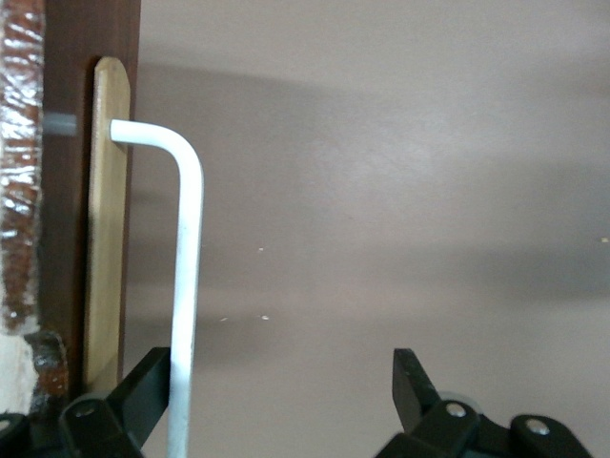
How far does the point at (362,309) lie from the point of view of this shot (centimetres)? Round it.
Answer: around 31 centimeters
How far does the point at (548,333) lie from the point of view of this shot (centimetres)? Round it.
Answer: around 34 centimeters
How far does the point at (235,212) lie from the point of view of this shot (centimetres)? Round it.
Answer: around 29 centimeters
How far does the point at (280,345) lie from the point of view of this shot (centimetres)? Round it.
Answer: around 30 centimeters
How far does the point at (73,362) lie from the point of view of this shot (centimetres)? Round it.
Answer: around 12 centimeters
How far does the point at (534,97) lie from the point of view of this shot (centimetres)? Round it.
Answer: around 32 centimeters
